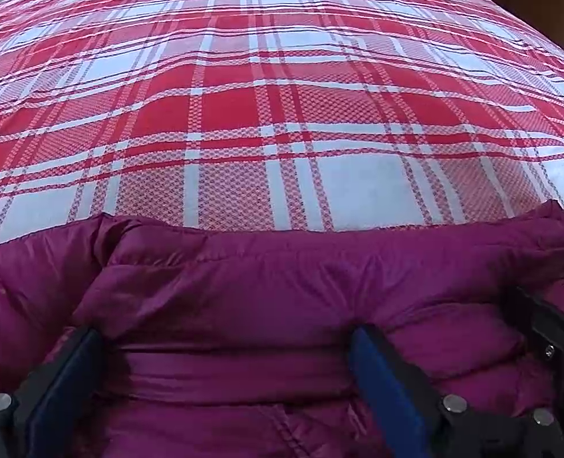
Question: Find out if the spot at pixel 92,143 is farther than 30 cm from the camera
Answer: no

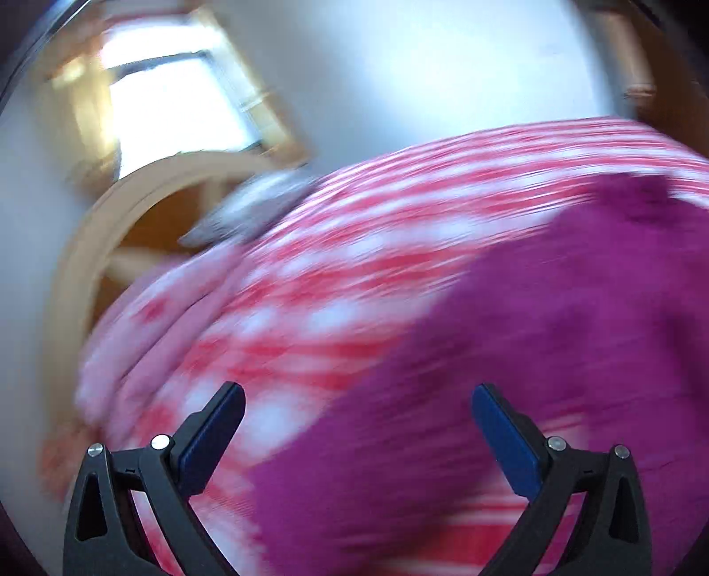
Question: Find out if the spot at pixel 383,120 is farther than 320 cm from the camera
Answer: no

